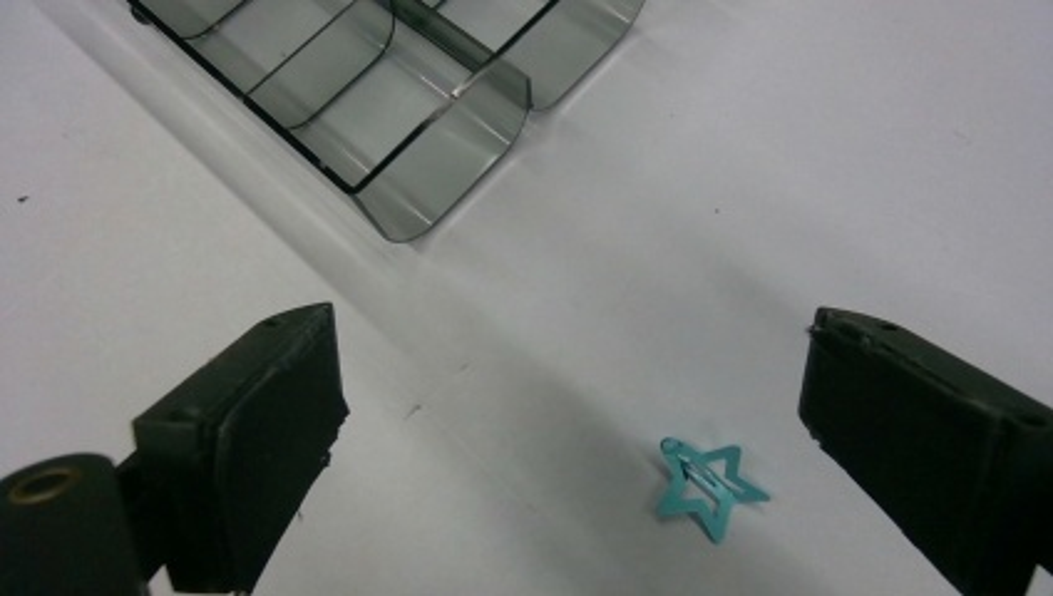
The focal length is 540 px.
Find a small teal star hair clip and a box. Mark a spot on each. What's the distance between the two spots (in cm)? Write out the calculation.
Small teal star hair clip: at (709, 487), depth ≈ 14.4 cm
Box: at (398, 112), depth ≈ 18.4 cm
Offset across the image ≈ 14.7 cm
Depth offset = 18.4 - 14.4 = 4.0 cm
Distance = √(offset across the image² + depth offset²) = √(14.7² + 4.0²) = 15.2 cm
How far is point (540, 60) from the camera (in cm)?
18.6
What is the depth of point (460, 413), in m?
0.15
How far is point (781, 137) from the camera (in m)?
0.17
